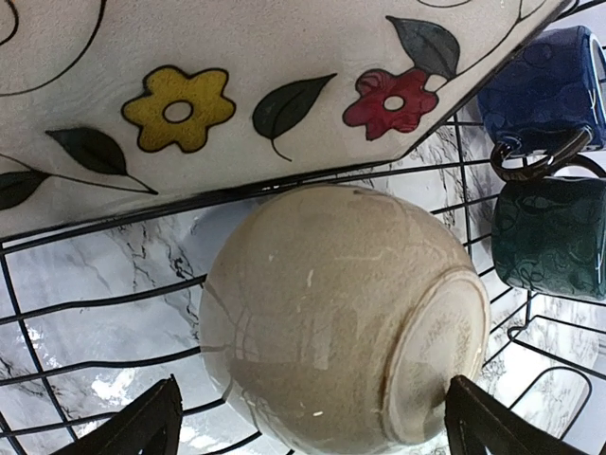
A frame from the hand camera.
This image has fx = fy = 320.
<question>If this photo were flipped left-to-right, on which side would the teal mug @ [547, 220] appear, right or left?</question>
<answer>Left.</answer>
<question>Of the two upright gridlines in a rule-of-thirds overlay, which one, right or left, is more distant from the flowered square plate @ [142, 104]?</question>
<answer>Right.</answer>
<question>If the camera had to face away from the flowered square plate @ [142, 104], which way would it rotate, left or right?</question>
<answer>Right.</answer>
